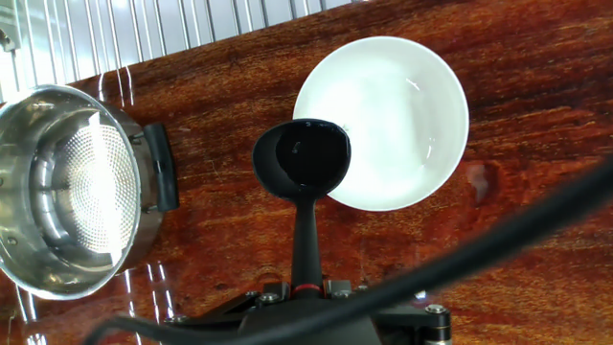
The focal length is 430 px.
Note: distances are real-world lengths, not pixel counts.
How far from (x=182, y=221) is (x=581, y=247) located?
0.508 meters

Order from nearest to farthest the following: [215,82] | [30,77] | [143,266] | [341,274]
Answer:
[341,274] → [215,82] → [143,266] → [30,77]

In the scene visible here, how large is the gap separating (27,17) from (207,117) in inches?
14.72

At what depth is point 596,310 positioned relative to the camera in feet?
1.544

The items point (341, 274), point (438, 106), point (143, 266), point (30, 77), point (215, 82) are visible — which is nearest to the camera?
point (438, 106)

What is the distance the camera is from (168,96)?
62.7 centimetres

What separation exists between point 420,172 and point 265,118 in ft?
0.716

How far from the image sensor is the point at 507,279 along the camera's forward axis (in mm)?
498

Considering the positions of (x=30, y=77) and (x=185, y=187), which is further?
(x=30, y=77)

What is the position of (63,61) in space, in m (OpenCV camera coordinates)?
(-0.388, -0.184, 0.683)

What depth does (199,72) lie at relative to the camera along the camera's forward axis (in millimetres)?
610

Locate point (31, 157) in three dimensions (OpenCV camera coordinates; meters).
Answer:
(-0.429, -0.032, 0.667)

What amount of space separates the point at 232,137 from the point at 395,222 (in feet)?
0.817

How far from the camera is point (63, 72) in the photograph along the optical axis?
684 mm

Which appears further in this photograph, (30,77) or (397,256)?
(30,77)

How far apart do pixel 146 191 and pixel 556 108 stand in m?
0.487

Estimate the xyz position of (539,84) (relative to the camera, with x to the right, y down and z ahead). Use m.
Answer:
(0.253, -0.103, 0.479)

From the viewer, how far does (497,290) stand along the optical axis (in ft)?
1.646

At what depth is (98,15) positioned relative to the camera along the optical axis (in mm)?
660

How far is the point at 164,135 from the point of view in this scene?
1.667 feet

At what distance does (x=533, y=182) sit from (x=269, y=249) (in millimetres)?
335

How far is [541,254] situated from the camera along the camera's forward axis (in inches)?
19.12
